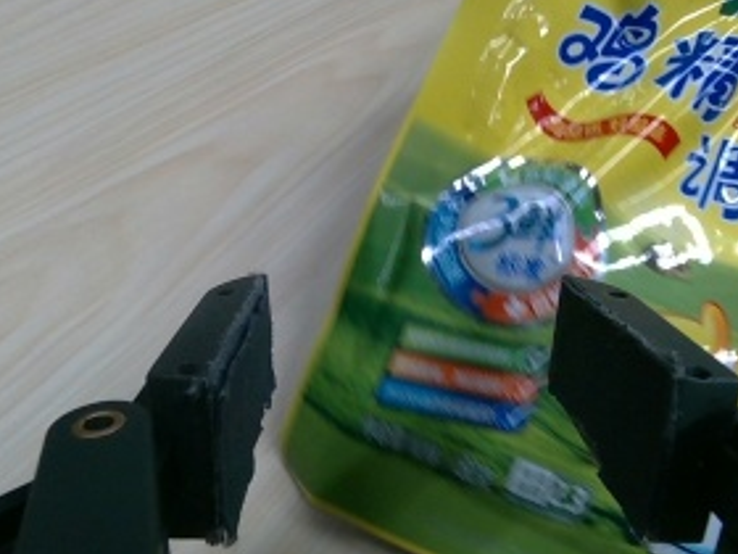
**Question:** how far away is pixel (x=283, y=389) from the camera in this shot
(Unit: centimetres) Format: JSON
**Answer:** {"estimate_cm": 16.8}

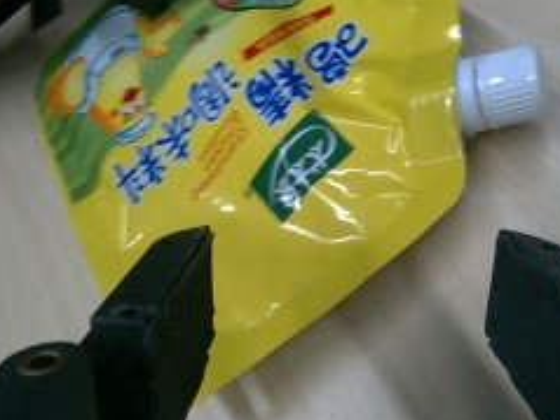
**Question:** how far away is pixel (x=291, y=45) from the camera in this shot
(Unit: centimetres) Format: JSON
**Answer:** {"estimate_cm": 17.5}

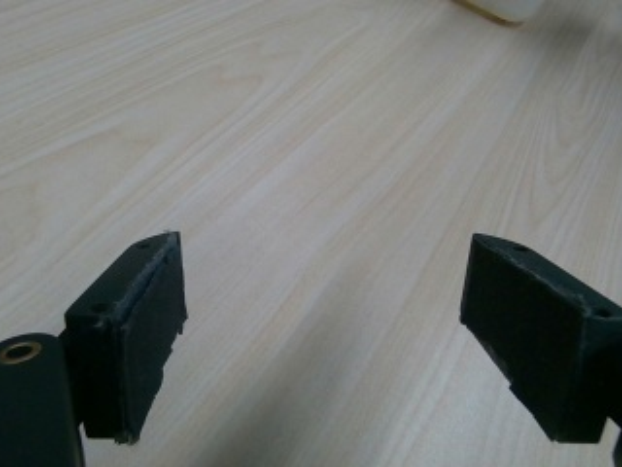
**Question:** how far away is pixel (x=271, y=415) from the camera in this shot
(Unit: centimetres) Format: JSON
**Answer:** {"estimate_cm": 13.8}

